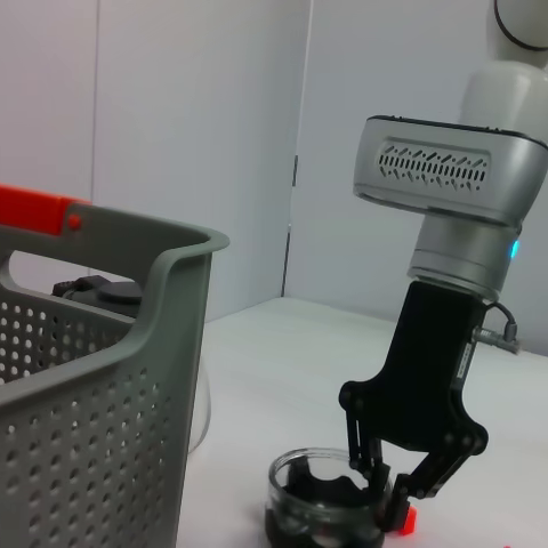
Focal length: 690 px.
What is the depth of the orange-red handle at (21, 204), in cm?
43.1
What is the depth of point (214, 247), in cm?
32.9
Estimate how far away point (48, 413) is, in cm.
25.6
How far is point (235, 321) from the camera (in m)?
0.881
